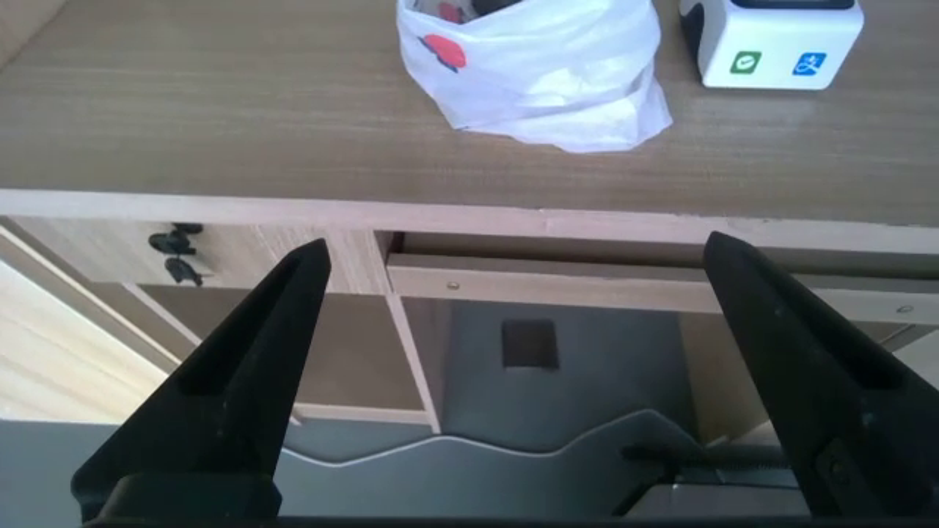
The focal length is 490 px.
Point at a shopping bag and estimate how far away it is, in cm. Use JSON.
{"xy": [543, 74], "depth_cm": 25.0}
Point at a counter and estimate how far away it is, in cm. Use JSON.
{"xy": [220, 118], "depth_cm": 33.1}
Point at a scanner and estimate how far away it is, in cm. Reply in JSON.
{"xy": [771, 44], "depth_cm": 30.8}
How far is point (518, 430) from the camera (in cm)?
81.7
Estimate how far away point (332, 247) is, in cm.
35.3
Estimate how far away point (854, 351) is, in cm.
8.6
